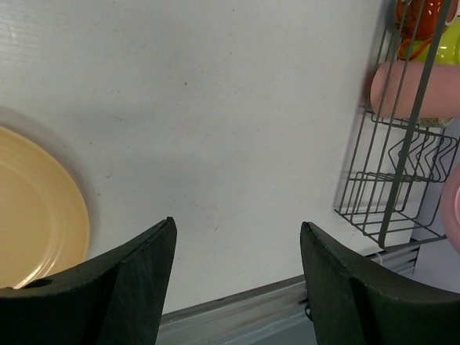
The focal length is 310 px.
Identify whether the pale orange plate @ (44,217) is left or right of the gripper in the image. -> left
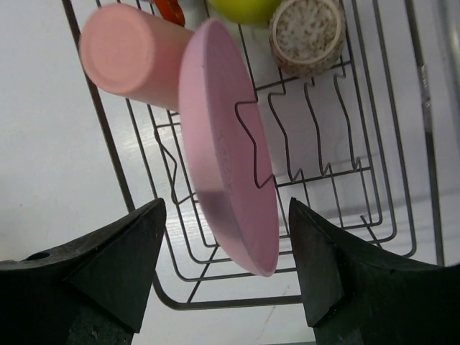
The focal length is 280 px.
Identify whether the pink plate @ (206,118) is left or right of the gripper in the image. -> left
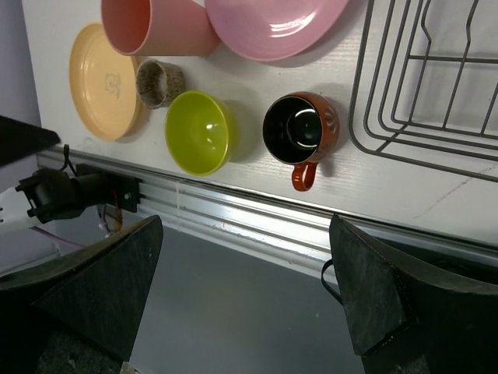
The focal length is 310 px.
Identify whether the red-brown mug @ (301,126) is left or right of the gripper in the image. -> right
